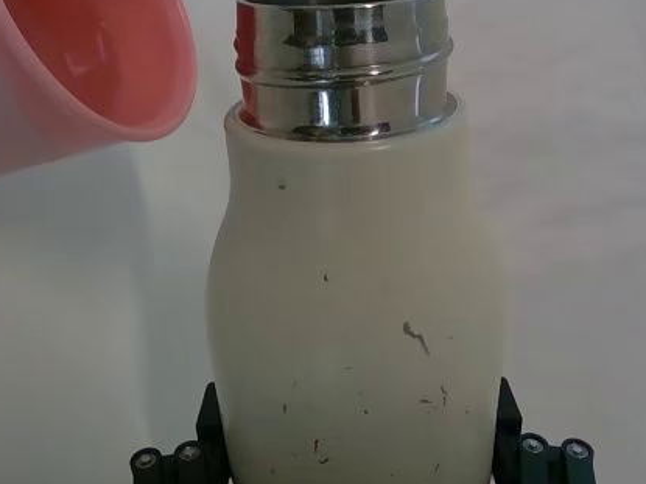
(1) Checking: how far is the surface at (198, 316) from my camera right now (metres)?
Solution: 0.274
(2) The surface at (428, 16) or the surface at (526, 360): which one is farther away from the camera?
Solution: surface at (526, 360)
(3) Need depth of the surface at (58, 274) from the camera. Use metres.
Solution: 0.210
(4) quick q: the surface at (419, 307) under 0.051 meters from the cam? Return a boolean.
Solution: false
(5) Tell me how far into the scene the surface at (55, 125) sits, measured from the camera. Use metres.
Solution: 0.126
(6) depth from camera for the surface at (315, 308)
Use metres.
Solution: 0.116
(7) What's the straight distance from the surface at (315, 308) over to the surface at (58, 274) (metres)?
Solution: 0.129
